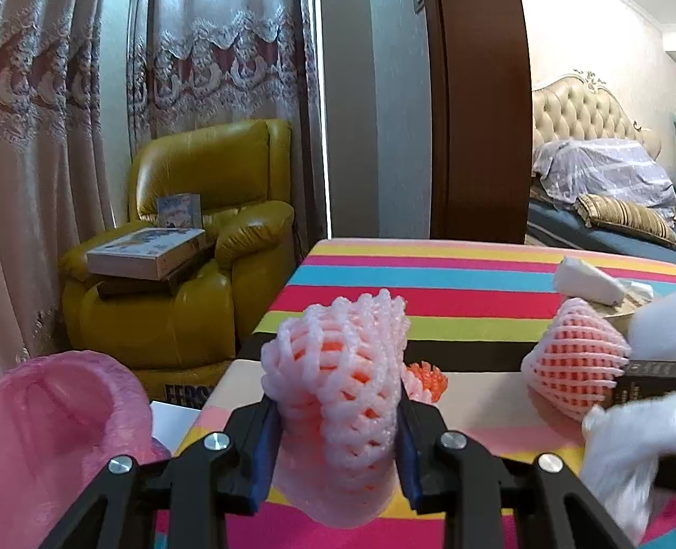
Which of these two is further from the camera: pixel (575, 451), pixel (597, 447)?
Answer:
Pixel (575, 451) is the farther one.
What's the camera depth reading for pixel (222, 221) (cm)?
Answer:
I'd estimate 132.0 centimeters.
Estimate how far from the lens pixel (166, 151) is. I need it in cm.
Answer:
138.3 centimeters.
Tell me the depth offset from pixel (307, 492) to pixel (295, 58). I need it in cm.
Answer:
About 136.1 centimeters.
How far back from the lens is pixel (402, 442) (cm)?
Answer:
Its depth is about 8.0 centimeters.
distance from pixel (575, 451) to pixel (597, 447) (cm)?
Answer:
Roughly 5.7 centimeters in a straight line.
